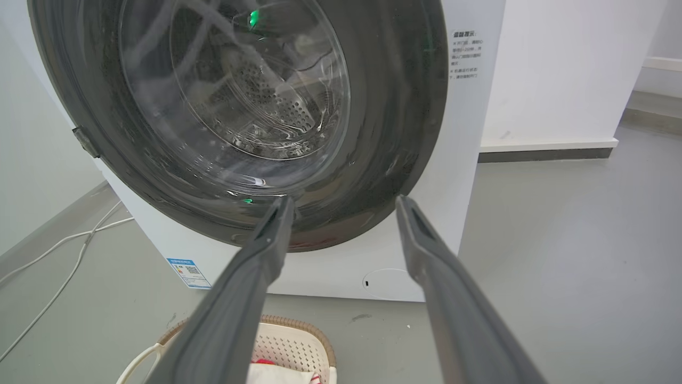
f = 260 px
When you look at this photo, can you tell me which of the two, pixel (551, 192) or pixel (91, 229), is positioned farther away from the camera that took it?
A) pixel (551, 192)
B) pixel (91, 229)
B) pixel (91, 229)

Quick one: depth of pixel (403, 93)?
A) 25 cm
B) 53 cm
A) 25 cm

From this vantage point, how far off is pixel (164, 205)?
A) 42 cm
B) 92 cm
A) 42 cm

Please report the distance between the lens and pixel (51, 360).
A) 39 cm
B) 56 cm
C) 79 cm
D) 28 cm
B) 56 cm

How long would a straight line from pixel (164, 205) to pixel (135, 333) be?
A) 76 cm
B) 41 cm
B) 41 cm

